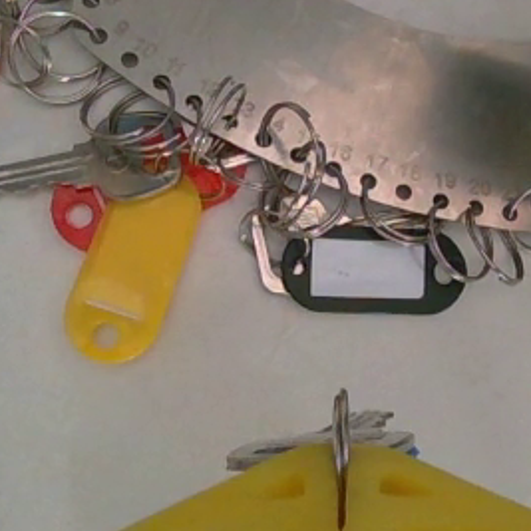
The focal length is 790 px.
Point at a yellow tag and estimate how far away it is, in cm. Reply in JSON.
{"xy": [118, 305], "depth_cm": 18.1}
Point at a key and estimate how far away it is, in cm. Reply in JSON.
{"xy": [86, 166], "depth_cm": 18.6}
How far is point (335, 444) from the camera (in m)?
0.088
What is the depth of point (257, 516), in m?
0.073
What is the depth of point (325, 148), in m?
0.198
